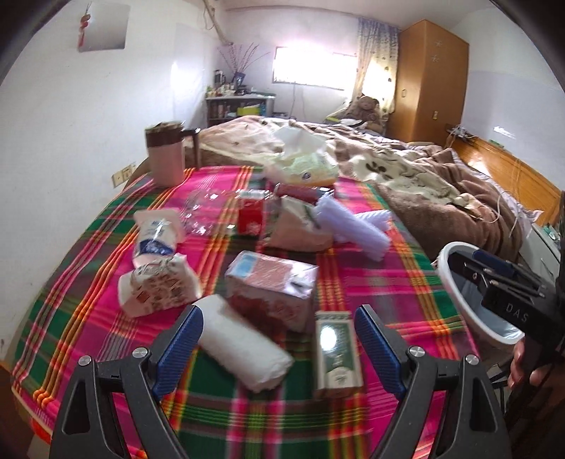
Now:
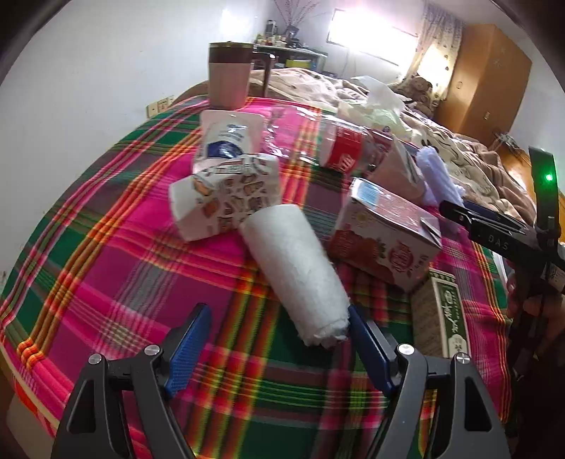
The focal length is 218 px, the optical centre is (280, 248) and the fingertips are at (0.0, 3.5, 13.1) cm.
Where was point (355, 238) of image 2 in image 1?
[245, 300]
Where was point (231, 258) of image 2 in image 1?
[165, 327]
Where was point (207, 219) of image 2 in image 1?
[142, 304]
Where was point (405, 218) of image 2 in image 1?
[274, 279]
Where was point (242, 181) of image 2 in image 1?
[160, 279]
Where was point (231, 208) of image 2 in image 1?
[159, 296]
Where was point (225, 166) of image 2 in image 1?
[149, 267]
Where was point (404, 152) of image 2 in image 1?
[301, 207]
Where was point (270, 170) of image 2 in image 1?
[179, 270]
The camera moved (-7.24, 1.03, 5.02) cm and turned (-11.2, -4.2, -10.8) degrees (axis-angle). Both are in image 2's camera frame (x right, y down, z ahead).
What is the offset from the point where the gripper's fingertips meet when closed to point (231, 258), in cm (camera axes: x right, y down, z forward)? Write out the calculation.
Match in image 1: (165, 327)
Lens distortion: too large to triangulate
Depth by eye: about 14.5 cm
Right of the camera = (x - centre x) * depth / focal length = (231 - 280) * 14.5 / 218 = -3.3 cm
Down from the camera = (y - centre y) * depth / focal length = (258 - 248) * 14.5 / 218 = 0.7 cm
From the fingertips = (right, down, depth) - fingertips = (-3.3, 0.7, 14.5) - (0.0, 3.5, 13.1) = (-3.3, -2.8, 1.4) cm
Between the fingers? no
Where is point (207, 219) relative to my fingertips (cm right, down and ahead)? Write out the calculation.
Match in image 1: (142, 304)
Lens distortion: too large to triangulate
Depth by eye: about 13.6 cm
Right of the camera: about -4.8 cm
Down from the camera: about -1.9 cm
From the fingertips = (right, down, depth) - fingertips = (-4.8, -1.9, 13.6) - (0.0, 3.5, 13.1) = (-4.8, -5.4, 0.5) cm
Between the fingers? no
